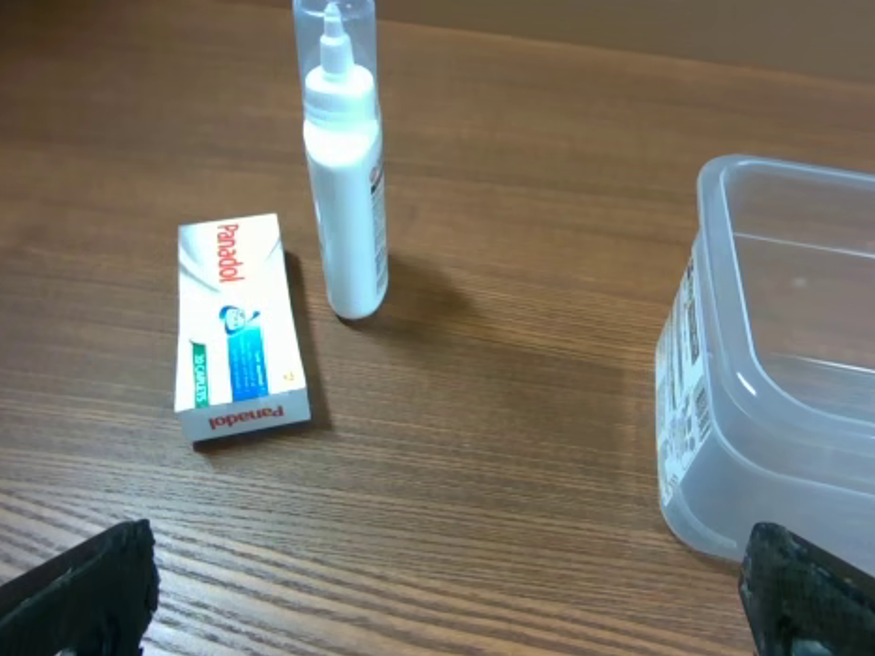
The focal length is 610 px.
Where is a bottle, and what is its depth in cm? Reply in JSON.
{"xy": [336, 53], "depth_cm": 21.9}
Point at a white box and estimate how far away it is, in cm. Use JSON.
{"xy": [240, 377], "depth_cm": 24.5}
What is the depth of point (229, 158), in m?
0.39
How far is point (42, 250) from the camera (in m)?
0.33
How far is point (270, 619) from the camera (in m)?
0.21
